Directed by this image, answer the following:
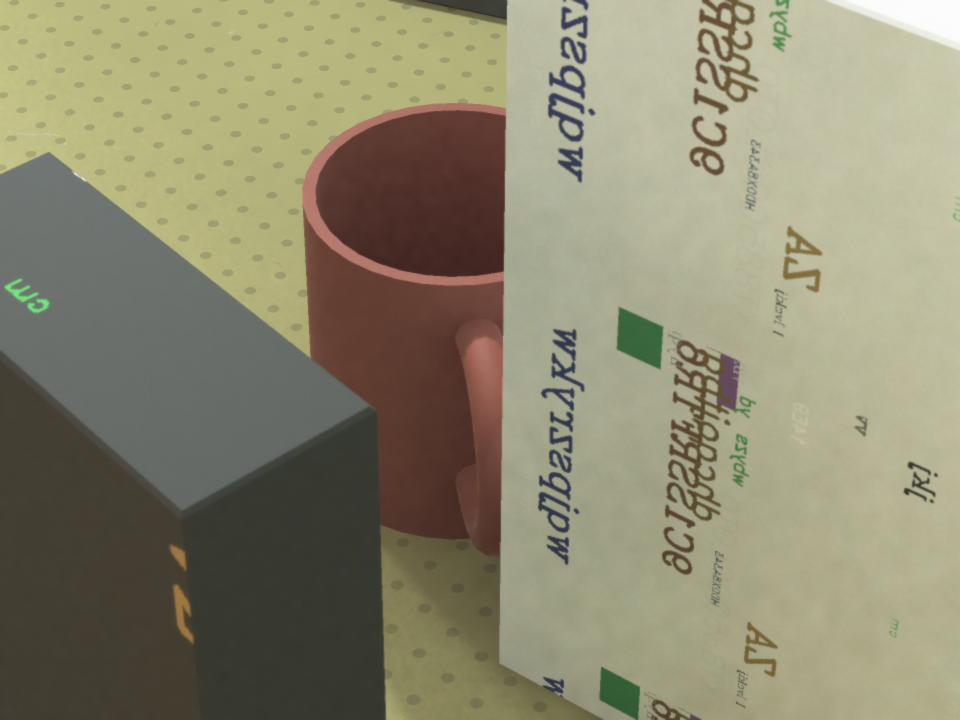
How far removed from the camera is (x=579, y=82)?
18.13 inches

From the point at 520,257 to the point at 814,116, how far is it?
0.271 feet

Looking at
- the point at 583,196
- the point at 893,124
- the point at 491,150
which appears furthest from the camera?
the point at 491,150

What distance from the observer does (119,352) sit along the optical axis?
387 mm

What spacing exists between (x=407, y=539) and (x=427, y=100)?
17.9cm

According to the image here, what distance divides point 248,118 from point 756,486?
285 mm

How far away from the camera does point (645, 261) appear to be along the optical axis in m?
0.475

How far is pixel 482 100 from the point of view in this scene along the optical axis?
74.0 cm

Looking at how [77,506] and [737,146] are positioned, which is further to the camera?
[737,146]

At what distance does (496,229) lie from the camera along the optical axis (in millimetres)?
624

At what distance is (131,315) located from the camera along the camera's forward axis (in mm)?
393

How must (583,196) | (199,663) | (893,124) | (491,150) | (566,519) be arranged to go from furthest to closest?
(491,150) > (566,519) > (583,196) > (893,124) > (199,663)

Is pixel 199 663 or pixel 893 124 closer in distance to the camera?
pixel 199 663

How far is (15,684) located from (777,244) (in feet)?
0.502

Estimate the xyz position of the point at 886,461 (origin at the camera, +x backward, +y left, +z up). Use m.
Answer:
(-0.465, -0.073, -0.018)

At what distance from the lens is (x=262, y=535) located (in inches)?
14.75

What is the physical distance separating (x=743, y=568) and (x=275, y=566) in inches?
5.85

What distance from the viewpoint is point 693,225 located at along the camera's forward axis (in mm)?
462

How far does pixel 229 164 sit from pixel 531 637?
0.687 ft

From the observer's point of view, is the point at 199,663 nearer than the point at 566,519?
Yes

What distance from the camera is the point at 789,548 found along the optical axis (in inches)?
19.41

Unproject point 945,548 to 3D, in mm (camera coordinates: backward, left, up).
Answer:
(-467, -84, -34)

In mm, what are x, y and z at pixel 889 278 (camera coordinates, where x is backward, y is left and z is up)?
(-441, -70, 14)
